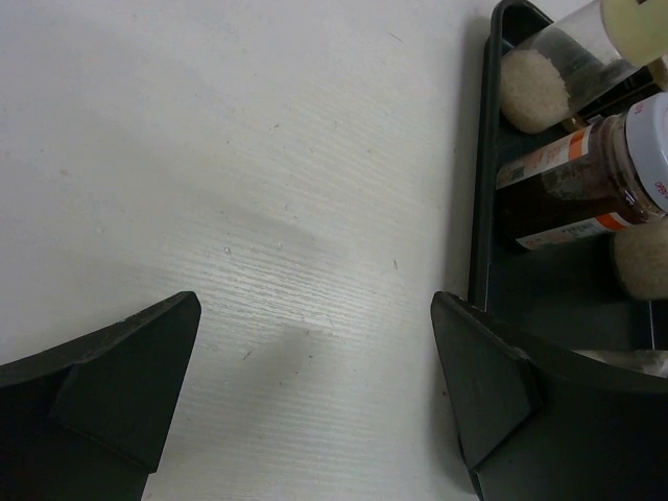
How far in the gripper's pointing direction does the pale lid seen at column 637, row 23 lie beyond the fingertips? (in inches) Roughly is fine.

6 inches.

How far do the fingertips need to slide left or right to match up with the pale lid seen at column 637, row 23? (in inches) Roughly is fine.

7 inches right.

